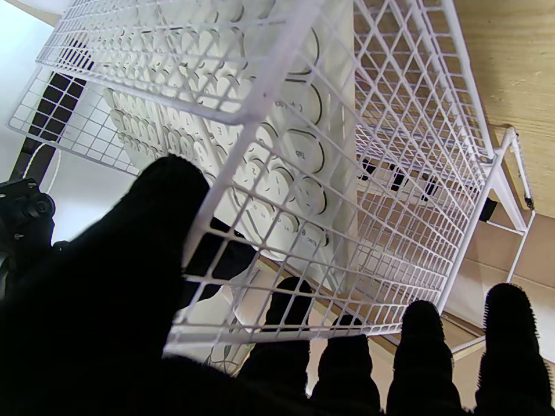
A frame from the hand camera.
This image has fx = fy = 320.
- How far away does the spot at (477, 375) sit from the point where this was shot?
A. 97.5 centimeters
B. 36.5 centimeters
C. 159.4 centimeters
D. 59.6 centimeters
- B
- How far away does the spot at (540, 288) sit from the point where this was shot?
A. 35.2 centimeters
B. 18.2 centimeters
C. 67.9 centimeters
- A
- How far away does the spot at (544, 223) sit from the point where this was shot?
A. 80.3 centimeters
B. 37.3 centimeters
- B
